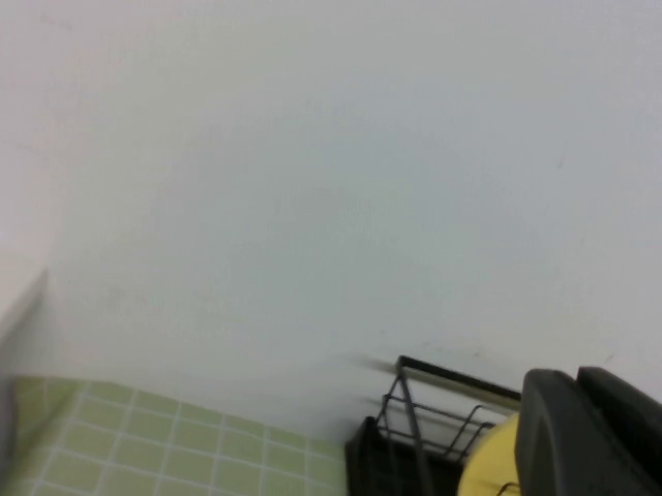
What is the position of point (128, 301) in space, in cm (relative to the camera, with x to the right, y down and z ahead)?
(-21.2, 4.8, 67.1)

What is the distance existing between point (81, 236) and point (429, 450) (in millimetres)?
467

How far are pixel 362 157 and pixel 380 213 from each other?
0.061 meters

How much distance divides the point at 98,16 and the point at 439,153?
329 millimetres

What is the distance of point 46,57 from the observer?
0.562 m

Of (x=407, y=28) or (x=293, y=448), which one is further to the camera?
(x=293, y=448)

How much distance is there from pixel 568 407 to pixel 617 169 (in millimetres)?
576

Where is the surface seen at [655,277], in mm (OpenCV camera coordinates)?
(341, 22, 655)

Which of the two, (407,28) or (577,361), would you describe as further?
(577,361)

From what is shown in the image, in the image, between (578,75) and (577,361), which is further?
(577,361)

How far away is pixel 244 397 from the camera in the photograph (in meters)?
0.724

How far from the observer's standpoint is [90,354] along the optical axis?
2.289ft

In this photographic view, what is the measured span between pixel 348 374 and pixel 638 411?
63.3 centimetres

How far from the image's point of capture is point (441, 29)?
21.68 inches

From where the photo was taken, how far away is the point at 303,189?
0.614m

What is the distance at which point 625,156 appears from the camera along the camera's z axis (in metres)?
0.600

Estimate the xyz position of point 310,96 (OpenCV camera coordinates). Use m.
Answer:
(-0.015, -0.147, 0.574)

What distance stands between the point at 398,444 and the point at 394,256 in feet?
0.787

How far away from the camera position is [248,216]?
627 mm

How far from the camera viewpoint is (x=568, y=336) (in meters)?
0.689

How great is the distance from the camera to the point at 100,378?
708mm
